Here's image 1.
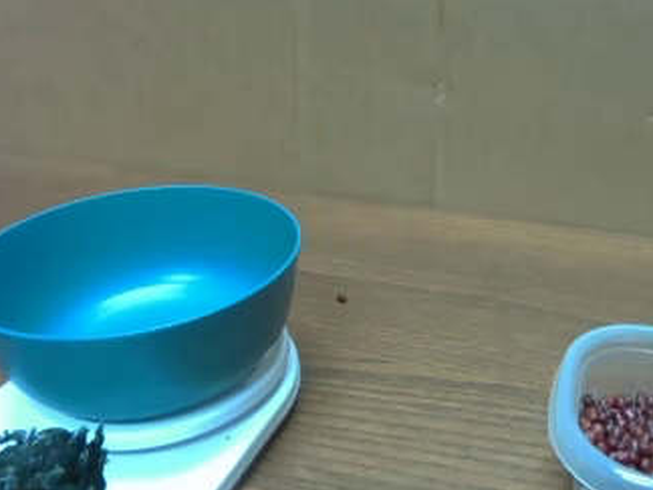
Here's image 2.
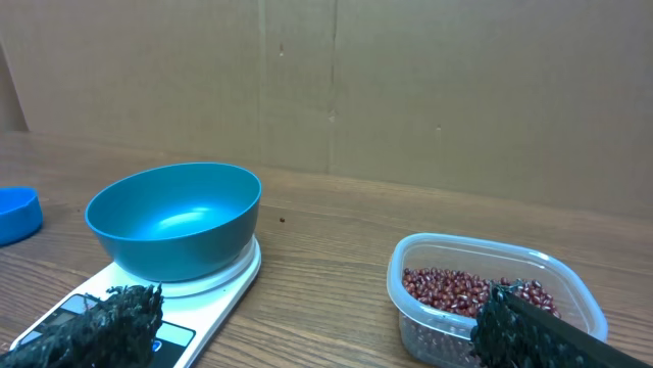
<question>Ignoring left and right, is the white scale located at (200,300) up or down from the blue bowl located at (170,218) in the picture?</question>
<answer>Down.</answer>
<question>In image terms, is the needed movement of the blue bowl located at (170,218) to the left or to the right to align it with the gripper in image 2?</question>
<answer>Right.</answer>
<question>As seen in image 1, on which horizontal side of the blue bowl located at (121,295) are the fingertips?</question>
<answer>Right.</answer>
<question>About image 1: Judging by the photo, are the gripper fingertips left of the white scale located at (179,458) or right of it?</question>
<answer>Right.</answer>
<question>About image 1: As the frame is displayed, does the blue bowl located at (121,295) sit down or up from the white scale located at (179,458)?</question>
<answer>Up.</answer>
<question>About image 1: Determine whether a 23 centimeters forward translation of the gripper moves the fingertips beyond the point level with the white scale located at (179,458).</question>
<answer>Yes.</answer>
